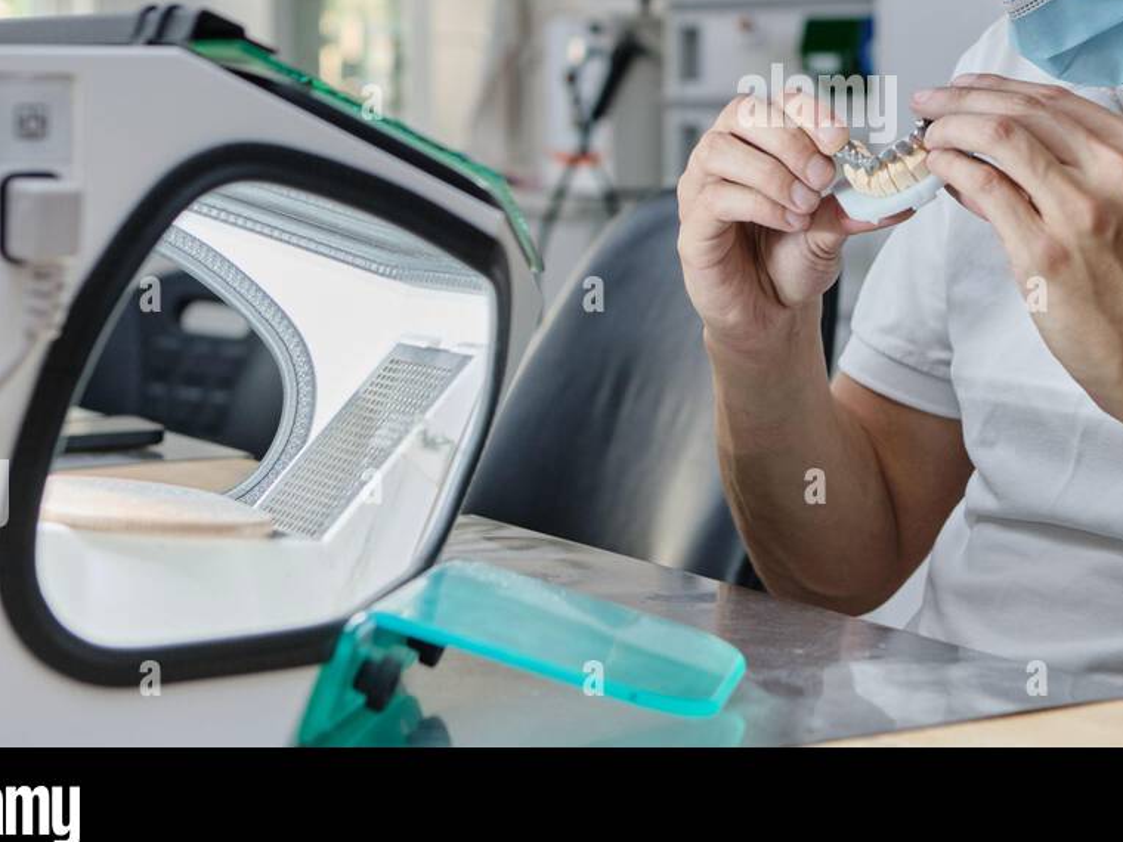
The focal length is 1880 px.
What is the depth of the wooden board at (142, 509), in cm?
96.9
